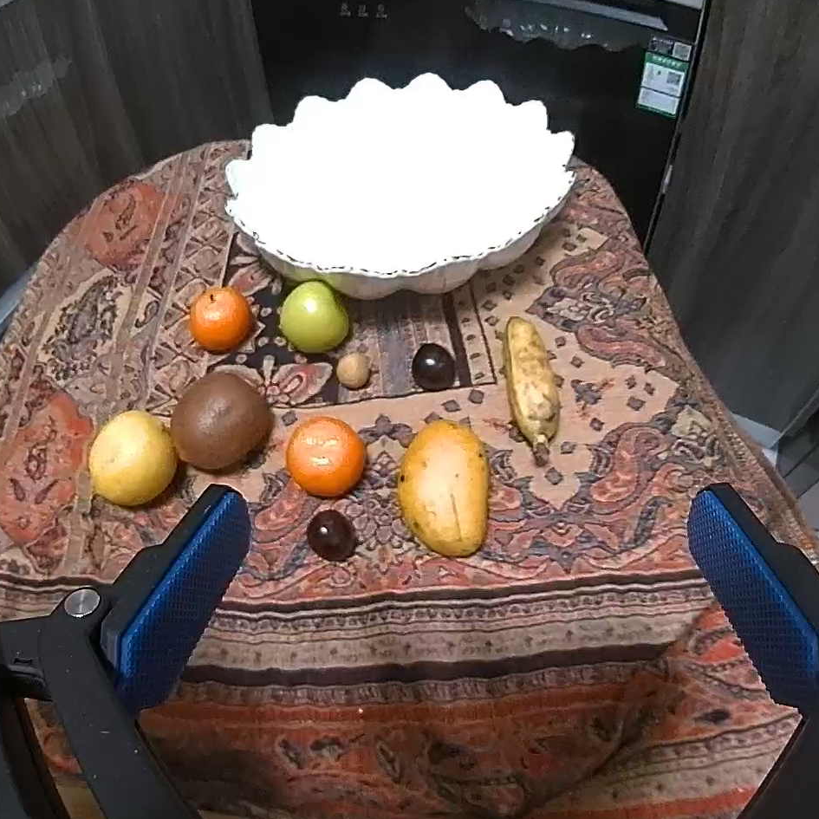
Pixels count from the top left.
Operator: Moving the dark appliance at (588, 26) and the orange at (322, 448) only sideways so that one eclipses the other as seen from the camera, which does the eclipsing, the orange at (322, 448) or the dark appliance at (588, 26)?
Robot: the orange
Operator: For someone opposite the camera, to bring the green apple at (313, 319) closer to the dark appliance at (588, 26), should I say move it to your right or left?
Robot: left
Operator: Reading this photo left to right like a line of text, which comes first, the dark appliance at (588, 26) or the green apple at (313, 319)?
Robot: the green apple
